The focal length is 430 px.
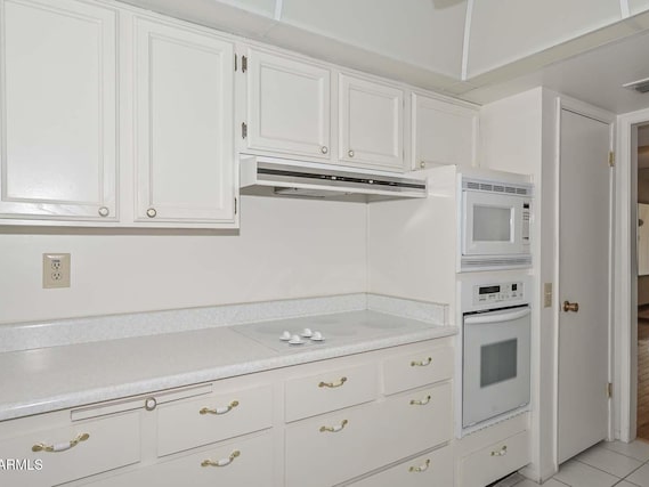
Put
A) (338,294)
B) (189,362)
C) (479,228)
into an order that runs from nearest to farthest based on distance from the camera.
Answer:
(189,362)
(479,228)
(338,294)

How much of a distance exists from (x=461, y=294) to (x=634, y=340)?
175cm

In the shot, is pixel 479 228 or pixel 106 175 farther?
pixel 479 228

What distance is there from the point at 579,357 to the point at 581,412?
35cm

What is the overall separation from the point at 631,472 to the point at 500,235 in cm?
163

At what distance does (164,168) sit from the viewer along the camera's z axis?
1.70m

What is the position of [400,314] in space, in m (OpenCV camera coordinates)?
(0.43, 0.40, 2.40)

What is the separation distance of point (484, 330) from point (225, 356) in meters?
1.34

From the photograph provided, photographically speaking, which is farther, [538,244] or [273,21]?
[538,244]

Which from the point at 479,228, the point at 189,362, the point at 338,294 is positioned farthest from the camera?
the point at 338,294

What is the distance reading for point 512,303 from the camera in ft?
7.69

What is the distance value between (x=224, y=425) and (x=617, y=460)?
255 cm

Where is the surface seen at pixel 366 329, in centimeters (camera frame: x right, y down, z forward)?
(21, 42, 210)

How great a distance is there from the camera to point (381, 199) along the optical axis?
8.38 ft

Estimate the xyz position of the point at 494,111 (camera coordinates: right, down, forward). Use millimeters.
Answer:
(1049, -816, 2647)

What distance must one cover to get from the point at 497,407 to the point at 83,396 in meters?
1.95

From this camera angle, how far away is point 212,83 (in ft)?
5.86

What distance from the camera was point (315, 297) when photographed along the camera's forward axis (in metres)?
2.46

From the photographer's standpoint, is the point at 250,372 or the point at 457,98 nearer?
the point at 250,372

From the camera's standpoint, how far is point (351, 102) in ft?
7.09

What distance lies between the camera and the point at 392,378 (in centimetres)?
193

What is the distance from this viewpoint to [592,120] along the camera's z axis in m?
2.73

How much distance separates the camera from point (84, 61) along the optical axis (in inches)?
60.4
